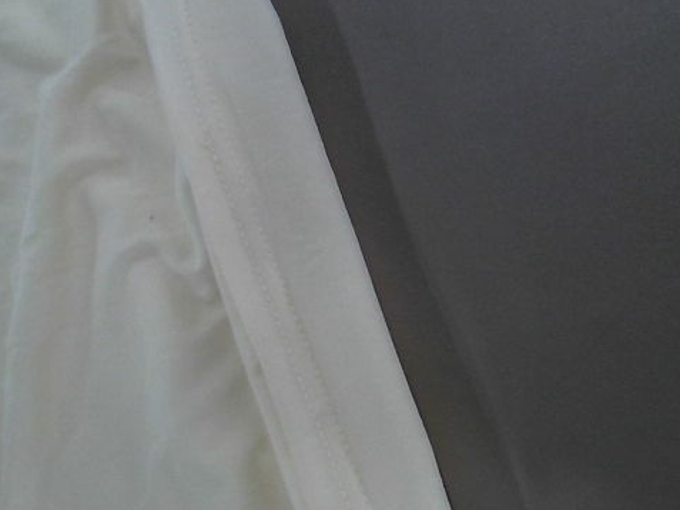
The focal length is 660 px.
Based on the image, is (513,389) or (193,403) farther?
(193,403)

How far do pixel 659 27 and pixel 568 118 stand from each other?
0.125 ft

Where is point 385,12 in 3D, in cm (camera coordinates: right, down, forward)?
(1.7, -8.7, 24.1)

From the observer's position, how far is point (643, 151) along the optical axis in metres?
0.208

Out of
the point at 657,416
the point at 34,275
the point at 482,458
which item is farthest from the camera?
the point at 34,275

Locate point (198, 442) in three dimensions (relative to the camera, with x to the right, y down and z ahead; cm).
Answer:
(-5.5, 7.4, 25.8)

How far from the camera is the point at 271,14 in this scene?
24.7 cm

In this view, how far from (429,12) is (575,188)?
0.081 meters

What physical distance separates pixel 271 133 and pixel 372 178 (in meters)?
0.041

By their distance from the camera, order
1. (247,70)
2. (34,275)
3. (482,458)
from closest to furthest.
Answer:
(482,458) < (247,70) < (34,275)

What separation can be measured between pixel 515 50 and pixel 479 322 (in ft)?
0.306

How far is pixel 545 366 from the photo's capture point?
0.217 m

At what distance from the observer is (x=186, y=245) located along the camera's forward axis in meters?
0.268

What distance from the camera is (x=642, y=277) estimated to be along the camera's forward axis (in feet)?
0.677

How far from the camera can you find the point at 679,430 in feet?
0.656

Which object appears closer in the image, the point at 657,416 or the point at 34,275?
the point at 657,416

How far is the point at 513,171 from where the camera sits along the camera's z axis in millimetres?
223

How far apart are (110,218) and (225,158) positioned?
0.217 ft

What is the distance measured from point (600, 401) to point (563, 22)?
12.5cm

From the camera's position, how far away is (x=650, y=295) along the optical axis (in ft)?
0.672

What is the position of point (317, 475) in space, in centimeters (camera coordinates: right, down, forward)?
(-0.8, 7.8, 22.9)

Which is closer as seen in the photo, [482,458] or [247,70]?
[482,458]

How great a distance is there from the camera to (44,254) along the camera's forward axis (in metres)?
0.292
